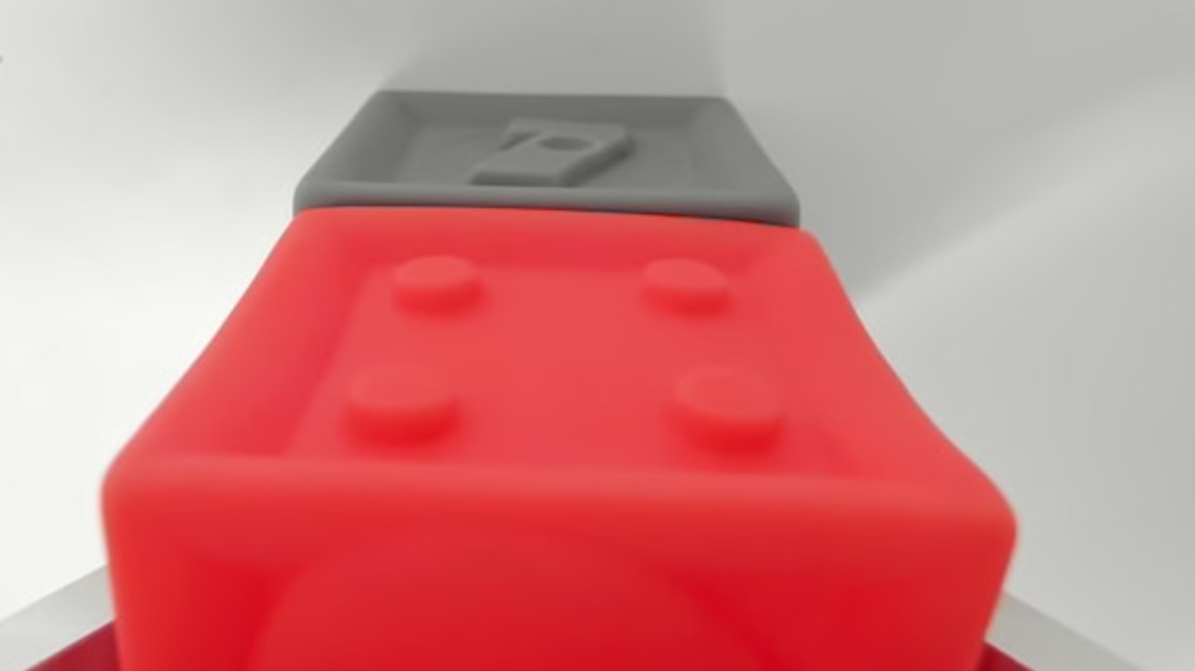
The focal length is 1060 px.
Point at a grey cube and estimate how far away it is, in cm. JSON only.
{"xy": [417, 148], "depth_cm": 14.0}
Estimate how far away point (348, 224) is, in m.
0.100
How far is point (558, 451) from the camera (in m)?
0.070
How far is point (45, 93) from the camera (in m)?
0.163
